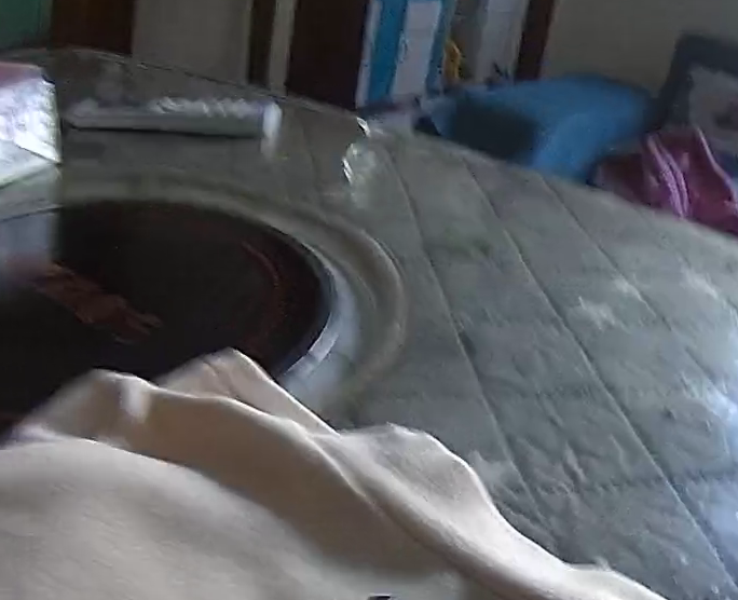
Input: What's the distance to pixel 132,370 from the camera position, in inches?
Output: Approximately 11.7 in.
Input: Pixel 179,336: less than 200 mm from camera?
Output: No.
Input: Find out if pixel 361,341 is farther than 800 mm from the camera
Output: No.
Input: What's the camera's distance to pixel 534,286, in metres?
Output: Approximately 0.391 m.
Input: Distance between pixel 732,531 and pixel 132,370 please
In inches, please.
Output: Approximately 8.8 in.
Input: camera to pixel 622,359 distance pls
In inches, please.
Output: Approximately 13.0 in.
